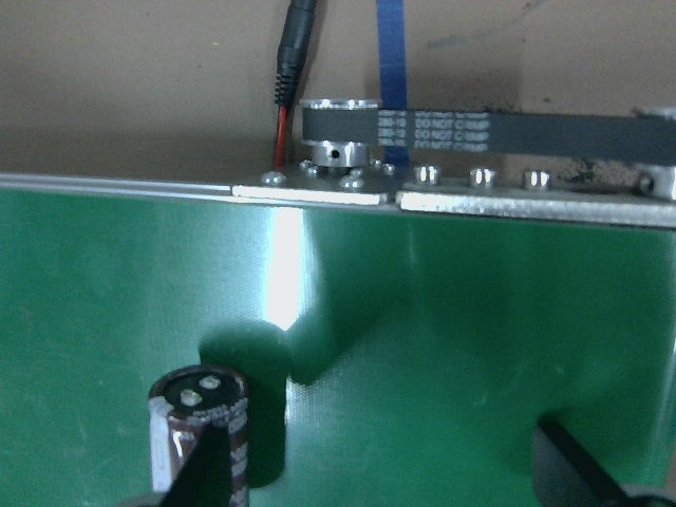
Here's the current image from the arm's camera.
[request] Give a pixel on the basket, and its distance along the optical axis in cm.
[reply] I can't see the basket here.
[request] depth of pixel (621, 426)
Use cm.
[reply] 13.1cm
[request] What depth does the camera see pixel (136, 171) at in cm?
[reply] 23.1cm
